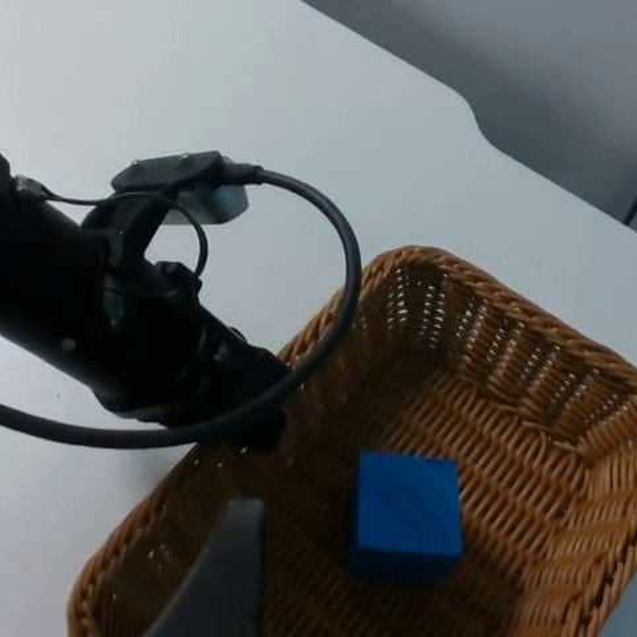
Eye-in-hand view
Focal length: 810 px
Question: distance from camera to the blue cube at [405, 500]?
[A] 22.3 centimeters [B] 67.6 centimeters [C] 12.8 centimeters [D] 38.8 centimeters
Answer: D

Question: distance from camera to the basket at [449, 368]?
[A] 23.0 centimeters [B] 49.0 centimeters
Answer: B

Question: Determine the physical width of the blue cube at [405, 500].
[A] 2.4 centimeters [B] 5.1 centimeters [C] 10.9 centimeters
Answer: B

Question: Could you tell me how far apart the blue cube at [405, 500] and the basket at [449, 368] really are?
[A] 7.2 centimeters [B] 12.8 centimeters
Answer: B

